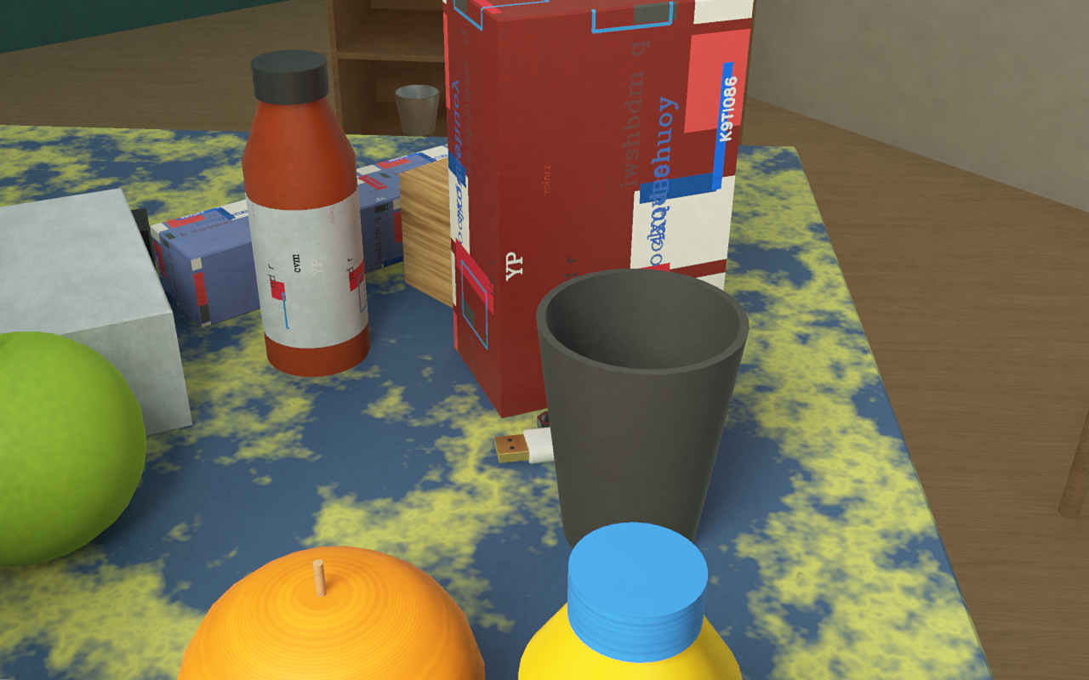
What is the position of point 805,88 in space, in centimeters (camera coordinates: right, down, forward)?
(67.6, -65.1, 300.9)

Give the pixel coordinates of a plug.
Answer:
[526,446]

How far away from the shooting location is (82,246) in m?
0.498

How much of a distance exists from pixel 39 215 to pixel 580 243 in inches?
9.91

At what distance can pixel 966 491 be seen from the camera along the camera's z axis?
1.689 metres

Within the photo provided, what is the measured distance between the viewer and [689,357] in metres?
0.415

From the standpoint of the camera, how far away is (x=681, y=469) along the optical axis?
0.382 metres

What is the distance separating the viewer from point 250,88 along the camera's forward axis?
3171 millimetres

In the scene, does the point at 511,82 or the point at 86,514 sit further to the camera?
the point at 511,82

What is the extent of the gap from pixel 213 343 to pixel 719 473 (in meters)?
0.241

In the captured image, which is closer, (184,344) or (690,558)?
(690,558)

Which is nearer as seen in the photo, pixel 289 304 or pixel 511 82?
pixel 511 82

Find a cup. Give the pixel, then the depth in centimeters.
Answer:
(632, 415), 36.4 centimeters

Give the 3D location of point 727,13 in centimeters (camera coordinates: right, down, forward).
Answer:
(6.9, -12.2, 43.4)

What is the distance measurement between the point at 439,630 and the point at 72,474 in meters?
0.153

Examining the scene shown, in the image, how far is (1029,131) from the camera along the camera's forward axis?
8.452ft

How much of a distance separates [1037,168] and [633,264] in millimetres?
2395

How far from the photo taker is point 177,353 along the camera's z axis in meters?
0.462

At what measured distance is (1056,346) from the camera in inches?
80.51
